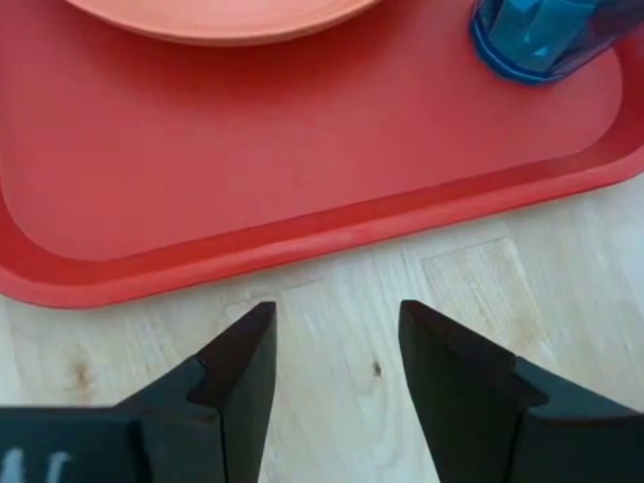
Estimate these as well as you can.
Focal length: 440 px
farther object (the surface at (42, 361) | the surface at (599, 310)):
The surface at (599, 310).
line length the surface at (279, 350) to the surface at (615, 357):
151 mm.
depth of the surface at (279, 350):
187 mm.
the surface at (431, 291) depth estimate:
198 mm.
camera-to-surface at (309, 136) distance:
204 mm.
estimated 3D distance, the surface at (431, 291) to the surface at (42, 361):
172 mm.
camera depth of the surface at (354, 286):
195 mm.
